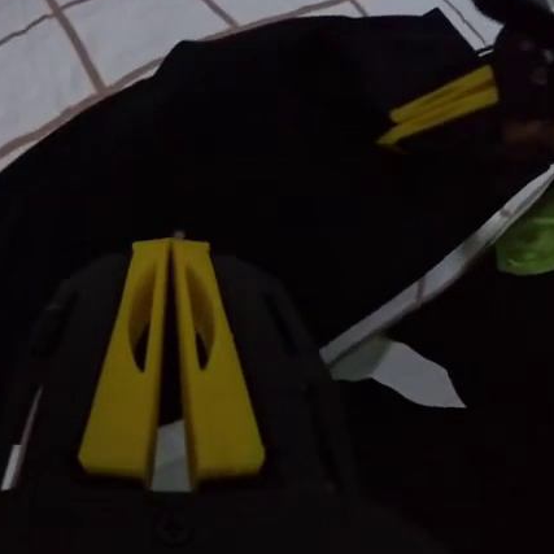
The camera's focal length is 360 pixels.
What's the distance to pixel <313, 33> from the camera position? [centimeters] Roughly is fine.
43 centimeters or so.

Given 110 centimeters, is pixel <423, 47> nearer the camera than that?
Yes

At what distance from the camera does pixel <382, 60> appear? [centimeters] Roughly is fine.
That's 44 centimeters.

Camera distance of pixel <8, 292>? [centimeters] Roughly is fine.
Roughly 30 centimeters.

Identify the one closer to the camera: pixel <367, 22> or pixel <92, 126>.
It looks like pixel <92, 126> is nearer.

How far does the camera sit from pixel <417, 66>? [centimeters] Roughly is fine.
It's about 46 centimeters away.

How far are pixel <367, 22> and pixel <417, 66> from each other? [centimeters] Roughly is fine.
That's roughly 10 centimeters.

